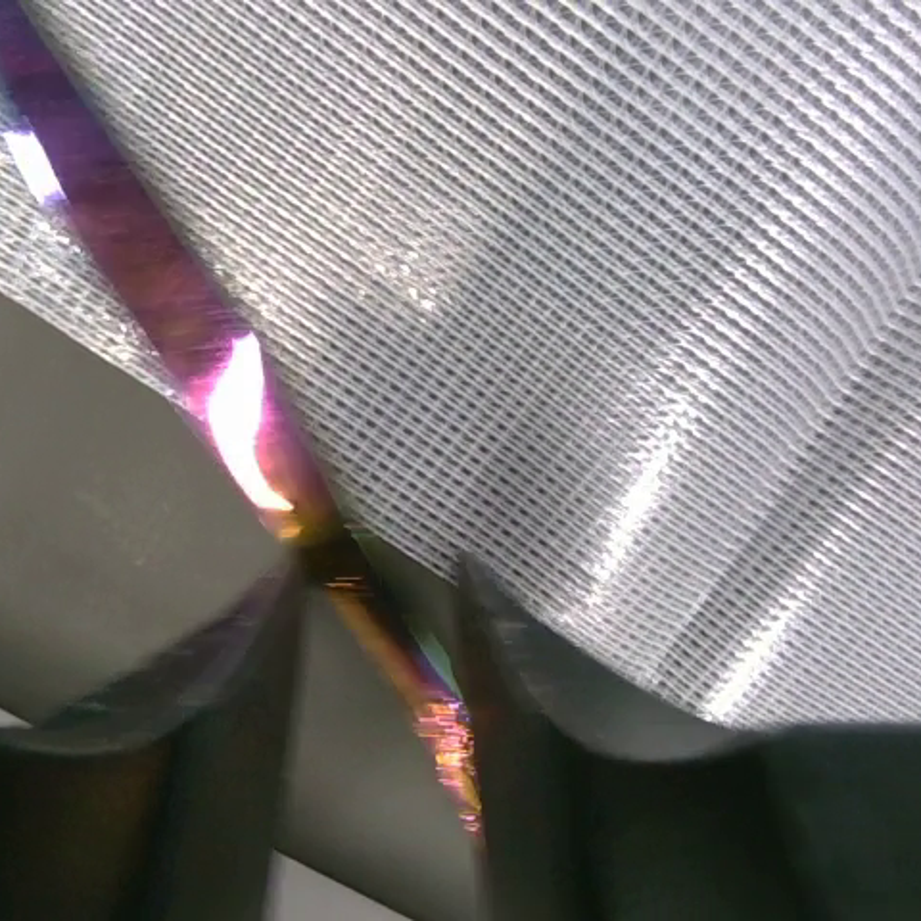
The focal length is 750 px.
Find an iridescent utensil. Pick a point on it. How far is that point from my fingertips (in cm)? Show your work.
Where the fingertips would meet: pixel (378, 569), depth ~ 14.9 cm
Iridescent utensil: pixel (71, 164), depth ~ 13.0 cm
Forward = object depth - fingertip depth = 13.0 - 14.9 = -1.9 cm
Right of the fingertips ~ -5.3 cm
Down from the fingertips ~ -7.3 cm
Distance = sqrt(forward**2 + right**2 + down**2) = sqrt((-1.9)**2 + (-5.3)**2 + (-7.3)**2) = 9.2 cm
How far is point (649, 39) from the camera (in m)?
0.125
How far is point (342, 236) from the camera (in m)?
0.133
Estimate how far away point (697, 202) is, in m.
0.131
